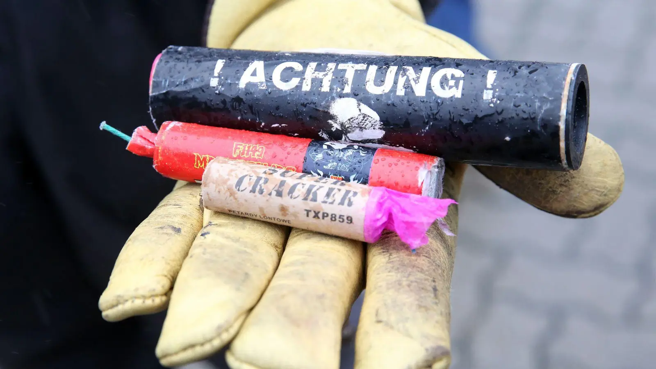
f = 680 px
Measured across, the pink tissue paper wrapper comes to 16 mm.
Size-wise, of the black label on red firecracker and the black firework tube seen at (386, 102), the bigger one is the black firework tube.
The span of the black firework tube seen at (386, 102) from edge to edge is 31 mm.
The camera sees the pink tissue paper wrapper at a depth of 215 mm.
